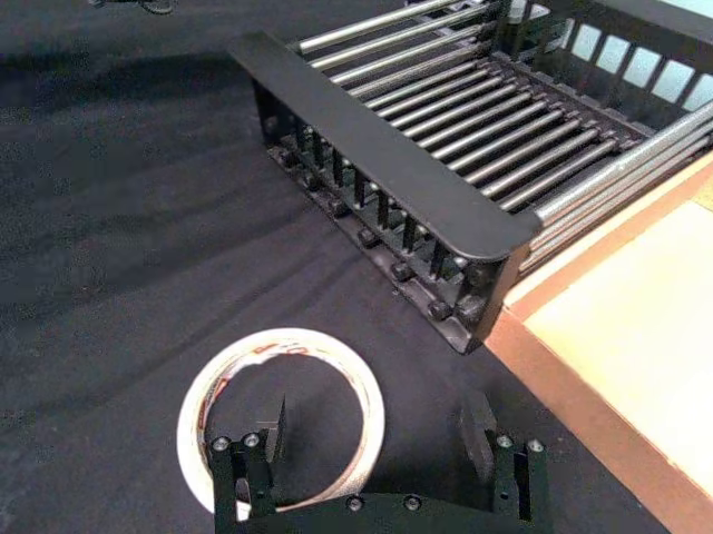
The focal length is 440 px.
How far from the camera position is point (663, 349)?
8.94 inches

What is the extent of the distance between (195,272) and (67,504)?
0.130 metres

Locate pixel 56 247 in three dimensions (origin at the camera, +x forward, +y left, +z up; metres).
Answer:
(0.279, 0.195, 0.017)

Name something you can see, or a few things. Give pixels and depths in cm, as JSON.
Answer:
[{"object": "white tape", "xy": [292, 344], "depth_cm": 22.6}]

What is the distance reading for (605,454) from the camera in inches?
7.54

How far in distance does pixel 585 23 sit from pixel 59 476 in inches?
16.47

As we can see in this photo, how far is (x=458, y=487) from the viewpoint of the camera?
18.9 cm

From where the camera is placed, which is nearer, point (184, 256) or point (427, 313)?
point (427, 313)

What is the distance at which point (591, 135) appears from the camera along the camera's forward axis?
1.071ft

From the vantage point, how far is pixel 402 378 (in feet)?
0.724

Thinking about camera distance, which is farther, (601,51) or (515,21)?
(515,21)

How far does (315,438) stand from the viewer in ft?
0.664

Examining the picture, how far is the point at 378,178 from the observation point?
183 mm

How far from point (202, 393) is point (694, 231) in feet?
1.012

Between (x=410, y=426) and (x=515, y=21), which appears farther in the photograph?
(x=515, y=21)

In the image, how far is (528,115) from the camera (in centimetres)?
34.4

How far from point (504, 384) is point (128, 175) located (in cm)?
29.4

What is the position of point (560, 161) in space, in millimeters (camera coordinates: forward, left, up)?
(320, -148, 82)
